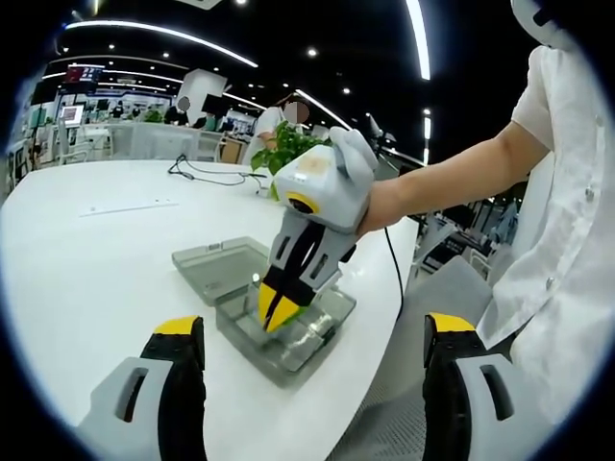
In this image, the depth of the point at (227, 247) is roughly 33 centimeters.
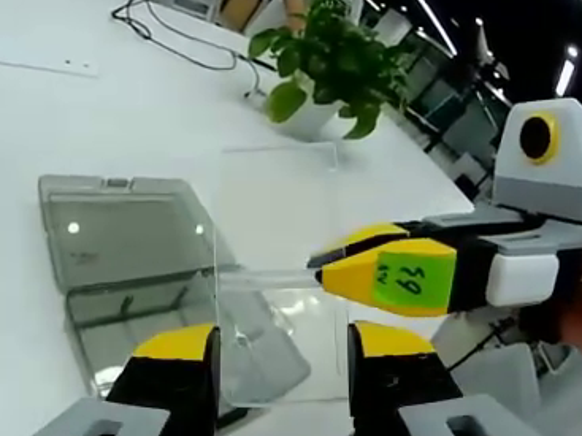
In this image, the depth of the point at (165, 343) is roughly 9 centimeters.
